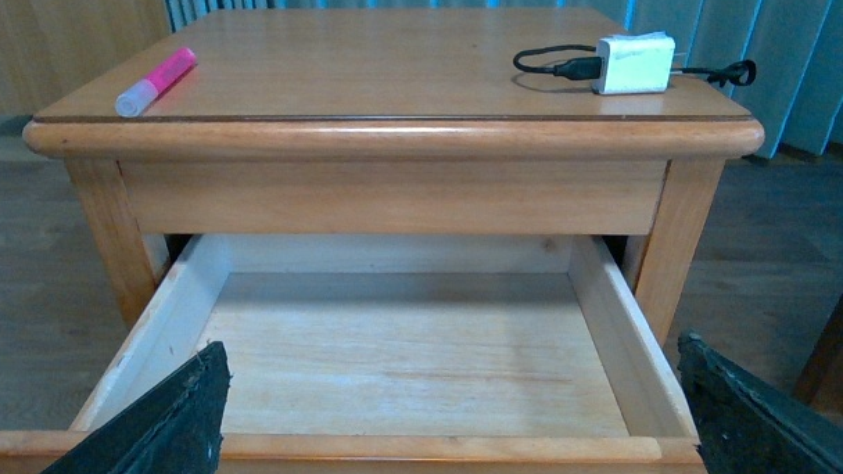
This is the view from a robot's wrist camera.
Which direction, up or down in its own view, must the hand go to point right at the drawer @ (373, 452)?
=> Move the hand down.
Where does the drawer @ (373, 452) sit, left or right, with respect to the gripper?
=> From what I can see, left.
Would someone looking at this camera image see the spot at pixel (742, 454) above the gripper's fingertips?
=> No.
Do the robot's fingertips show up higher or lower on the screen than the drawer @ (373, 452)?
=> In the camera image, the robot's fingertips appear higher than the drawer @ (373, 452).
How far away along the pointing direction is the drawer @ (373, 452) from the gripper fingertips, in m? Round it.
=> 0.09 metres from the fingertips.
